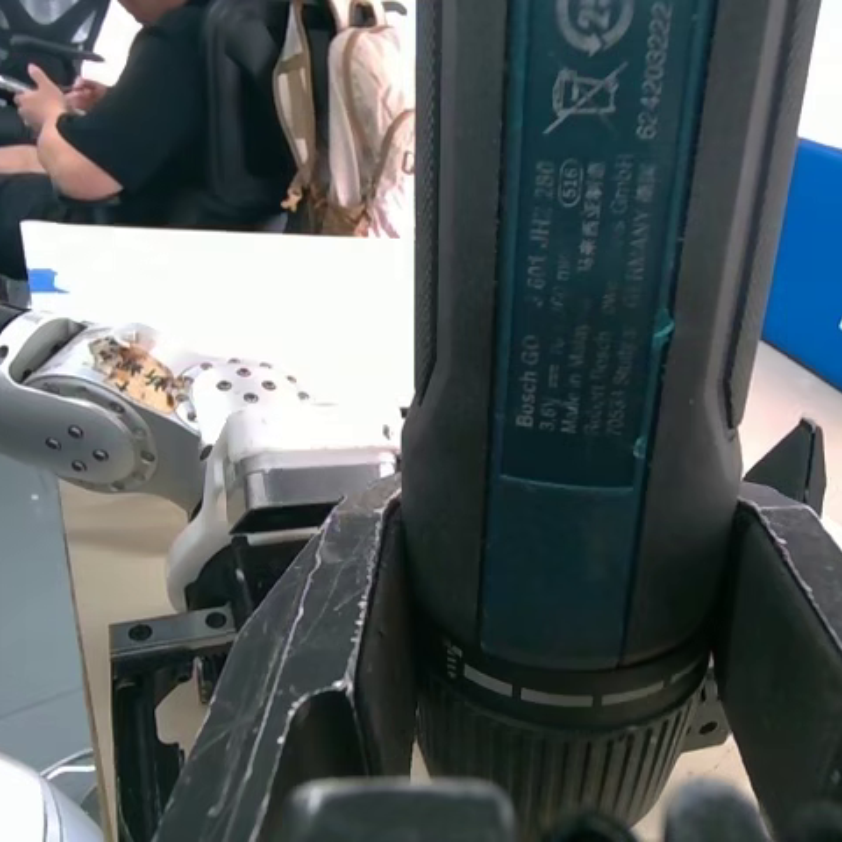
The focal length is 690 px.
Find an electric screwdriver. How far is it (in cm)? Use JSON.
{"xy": [606, 141], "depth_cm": 5.6}
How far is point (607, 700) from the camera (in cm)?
7.3
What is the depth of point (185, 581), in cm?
21.2
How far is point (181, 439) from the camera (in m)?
0.254
